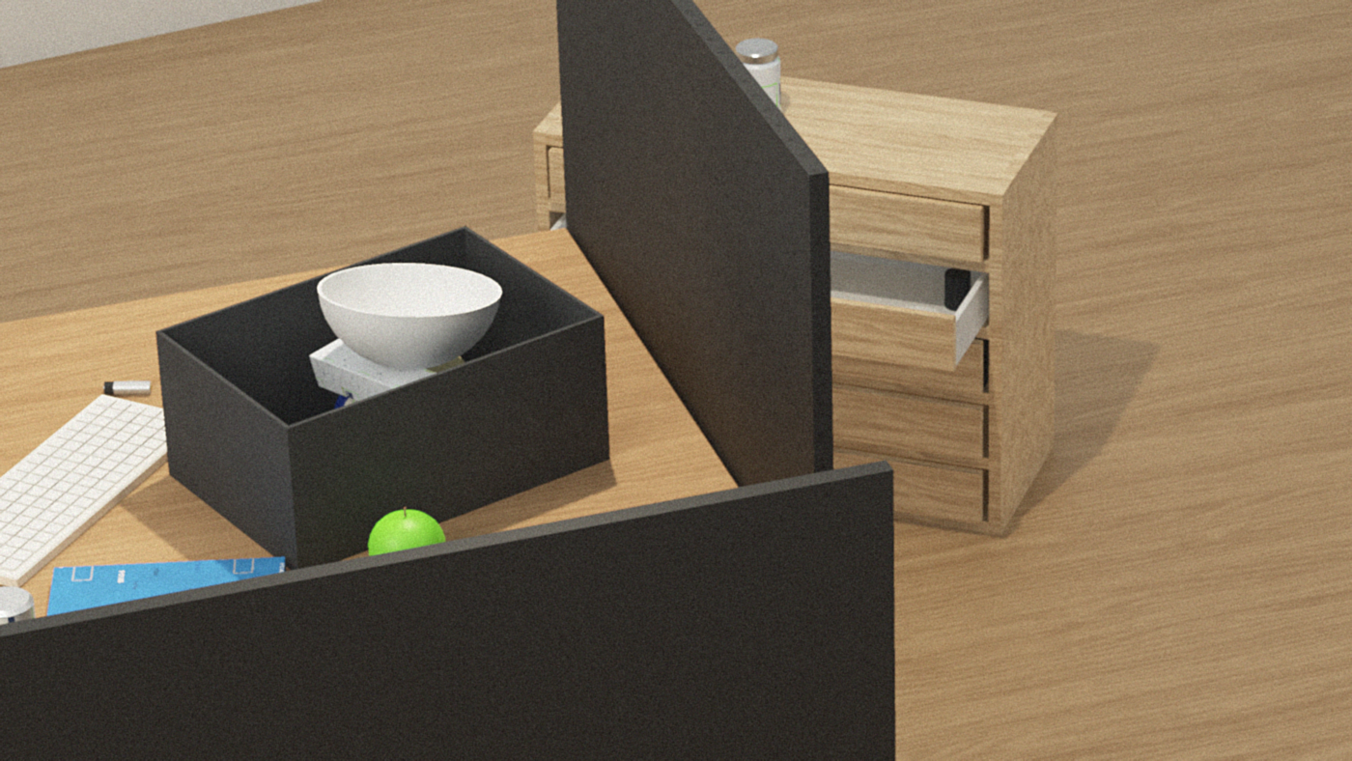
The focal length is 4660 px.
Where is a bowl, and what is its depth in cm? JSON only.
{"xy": [408, 312], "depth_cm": 486.9}
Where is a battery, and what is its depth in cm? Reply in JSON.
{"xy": [126, 387], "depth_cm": 500.7}
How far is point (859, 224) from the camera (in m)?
6.190
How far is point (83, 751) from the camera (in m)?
4.182
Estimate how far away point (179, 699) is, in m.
4.188
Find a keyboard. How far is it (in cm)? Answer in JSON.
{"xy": [75, 481], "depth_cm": 482.0}
